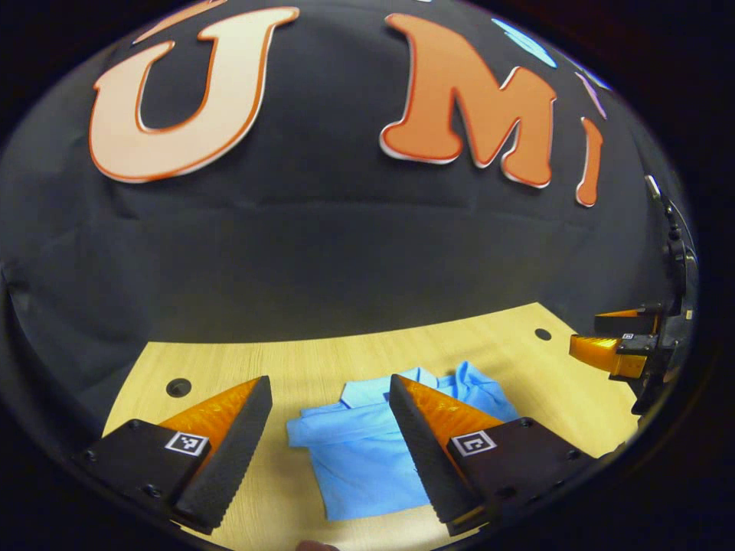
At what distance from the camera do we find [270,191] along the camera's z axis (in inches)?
10.64

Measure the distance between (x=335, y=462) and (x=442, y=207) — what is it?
17.93 inches

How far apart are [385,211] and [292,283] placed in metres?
0.185

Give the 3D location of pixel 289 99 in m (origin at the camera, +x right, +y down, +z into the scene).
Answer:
(-0.079, -0.234, 0.204)

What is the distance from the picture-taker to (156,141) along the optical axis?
17.0 centimetres

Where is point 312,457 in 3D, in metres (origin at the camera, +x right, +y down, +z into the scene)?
(-0.065, 0.298, 0.254)

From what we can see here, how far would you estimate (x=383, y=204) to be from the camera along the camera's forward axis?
0.322m

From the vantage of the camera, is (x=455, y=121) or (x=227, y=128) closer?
(x=227, y=128)

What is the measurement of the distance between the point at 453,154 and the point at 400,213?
13.0 centimetres

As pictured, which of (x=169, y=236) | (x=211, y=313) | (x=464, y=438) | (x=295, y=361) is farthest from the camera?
(x=295, y=361)

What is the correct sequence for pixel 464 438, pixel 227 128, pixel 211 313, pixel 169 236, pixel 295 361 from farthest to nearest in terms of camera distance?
pixel 295 361, pixel 211 313, pixel 169 236, pixel 227 128, pixel 464 438

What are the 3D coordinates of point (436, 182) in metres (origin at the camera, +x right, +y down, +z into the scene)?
(0.105, -0.153, 0.327)

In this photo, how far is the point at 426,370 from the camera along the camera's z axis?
0.443 m

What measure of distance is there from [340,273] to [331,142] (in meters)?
0.216

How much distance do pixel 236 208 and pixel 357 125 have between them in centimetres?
19.2

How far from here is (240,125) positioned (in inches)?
7.93

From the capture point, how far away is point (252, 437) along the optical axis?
0.287 ft

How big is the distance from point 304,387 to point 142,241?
39.0cm

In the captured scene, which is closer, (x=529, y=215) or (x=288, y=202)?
(x=288, y=202)

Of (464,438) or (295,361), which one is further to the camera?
(295,361)

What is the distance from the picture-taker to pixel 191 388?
32.2 centimetres

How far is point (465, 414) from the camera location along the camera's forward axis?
94 millimetres

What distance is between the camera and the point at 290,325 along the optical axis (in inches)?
16.81
